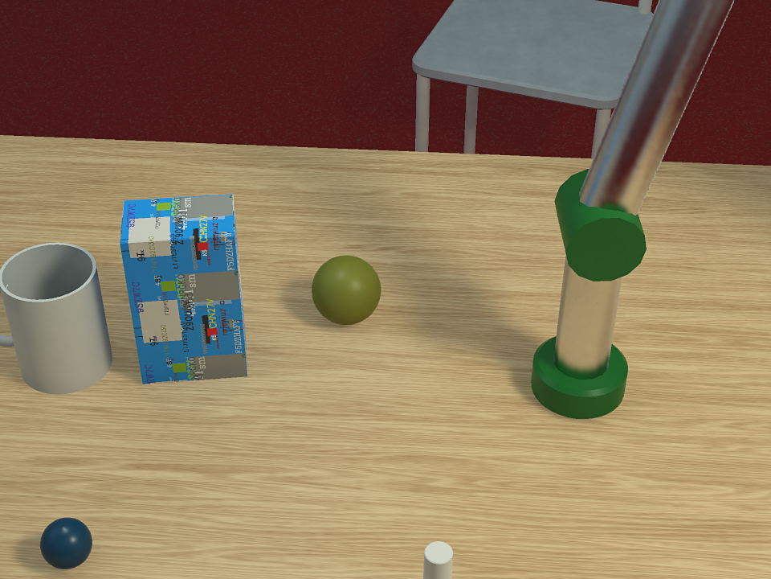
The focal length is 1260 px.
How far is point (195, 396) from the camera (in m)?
1.146
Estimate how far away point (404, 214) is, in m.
1.366
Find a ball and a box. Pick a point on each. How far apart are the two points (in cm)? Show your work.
Ball: pixel (66, 543), depth ≈ 96.9 cm
Box: pixel (185, 287), depth ≈ 109.2 cm
Gap in the image plane ≈ 20.9 cm
Depth gap = 109.2 - 96.9 = 12.3 cm
Straight-line distance = √(gap in the image plane² + depth gap²) = √(20.9² + 12.3²) = 24.3 cm
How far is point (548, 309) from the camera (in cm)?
124.3
